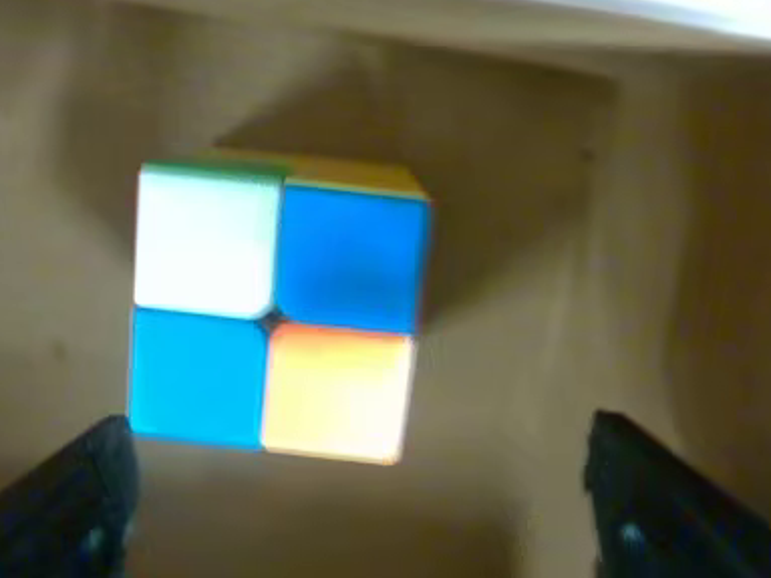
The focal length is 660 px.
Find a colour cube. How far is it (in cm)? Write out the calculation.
Position in the image: (280, 236)
Endpoints: (136, 288), (416, 317)
Apparent size = √((416 − 136)² + (317 − 288)²) = 281 px
True size ≈ 4.9 cm
Depth = focal length × true size ÷ apparent size = 660 × 4.9 ÷ 281 = 11.5 cm
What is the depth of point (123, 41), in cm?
15.6
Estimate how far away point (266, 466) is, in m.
0.177
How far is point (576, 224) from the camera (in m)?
0.161
